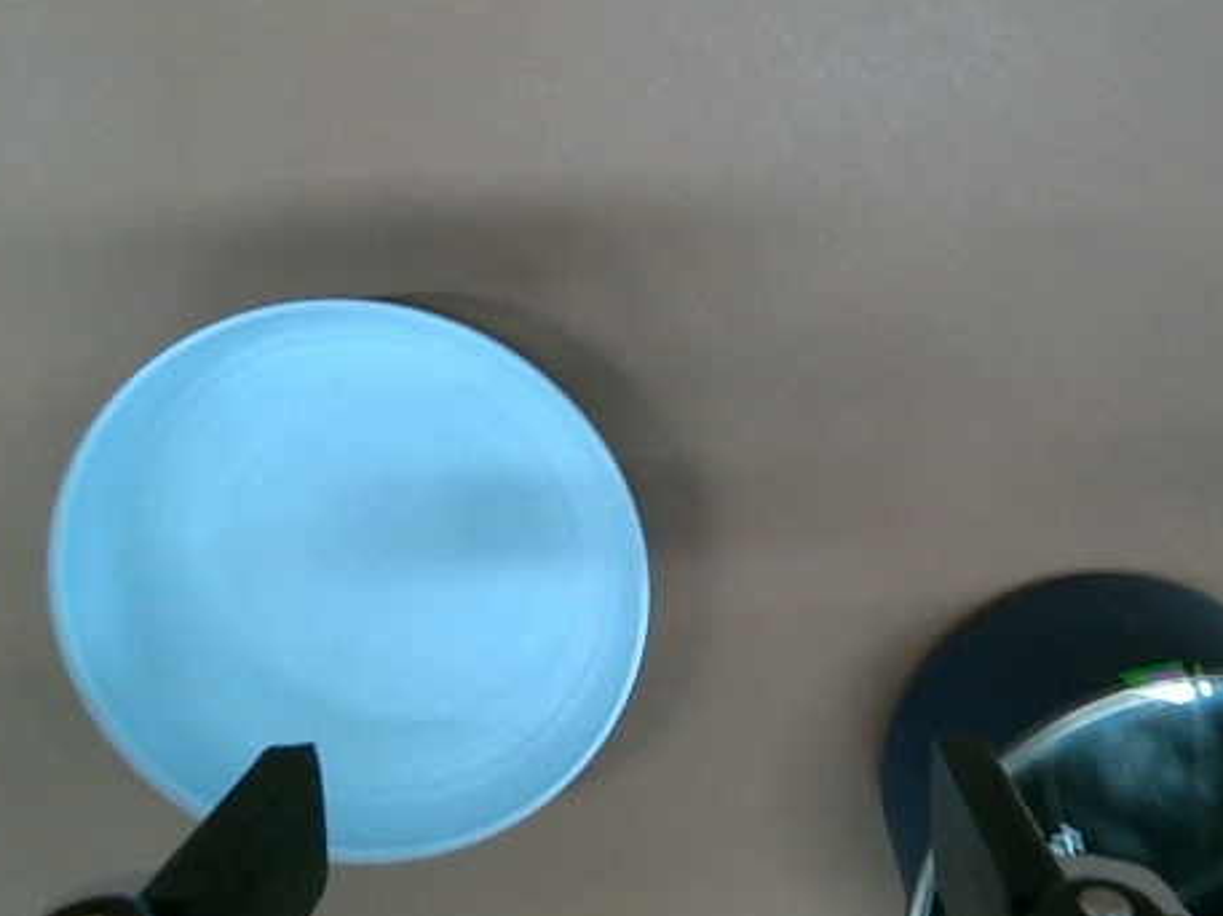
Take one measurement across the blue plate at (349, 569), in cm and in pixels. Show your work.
Actual size ≈ 20.2 cm
Edge pixels: (63, 487), (641, 666)
Size in the image = √((641 − 63)² + (666 − 487)²) = 605 px
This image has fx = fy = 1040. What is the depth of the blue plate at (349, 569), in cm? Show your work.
Depth = focal length × actual size ÷ size in the image = 1040 × 20.2 ÷ 605 = 34.7 cm
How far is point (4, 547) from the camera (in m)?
0.370
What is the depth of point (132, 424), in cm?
34.3
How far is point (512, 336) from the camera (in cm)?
35.5
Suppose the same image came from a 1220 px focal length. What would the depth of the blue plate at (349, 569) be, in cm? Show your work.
Depth = focal length × actual size ÷ size in the image = 1220 × 20.2 ÷ 605 = 40.7 cm
